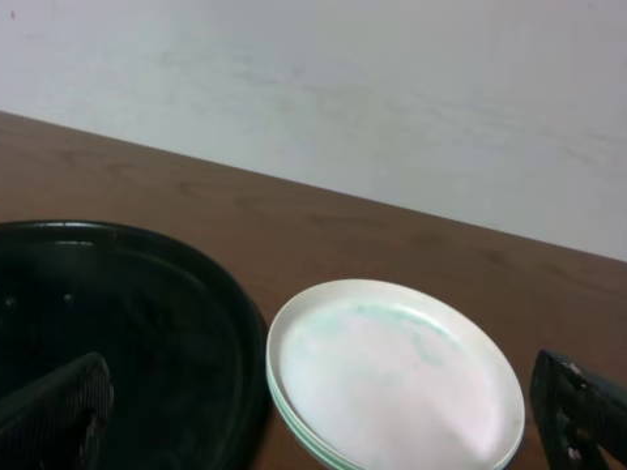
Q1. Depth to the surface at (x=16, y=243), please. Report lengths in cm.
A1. 40 cm

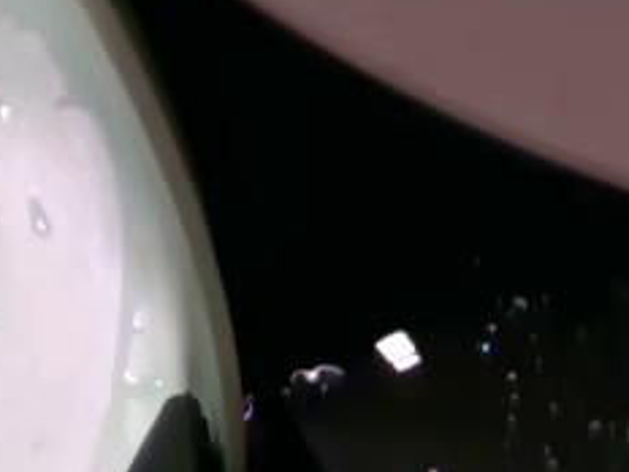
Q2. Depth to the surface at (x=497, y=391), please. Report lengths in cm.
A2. 10 cm

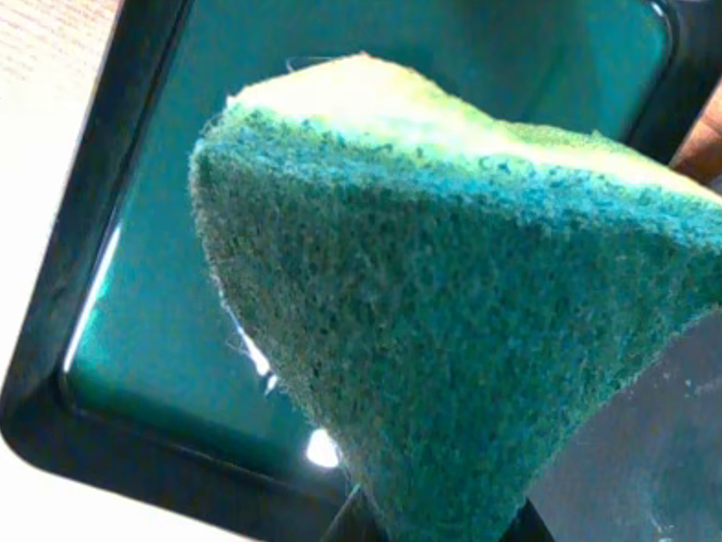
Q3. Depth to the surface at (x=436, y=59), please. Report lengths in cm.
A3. 23 cm

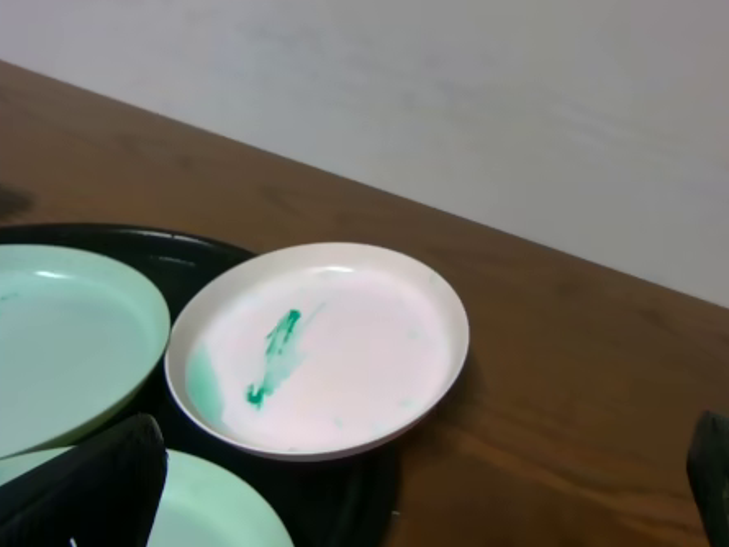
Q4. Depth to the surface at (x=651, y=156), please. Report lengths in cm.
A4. 50 cm

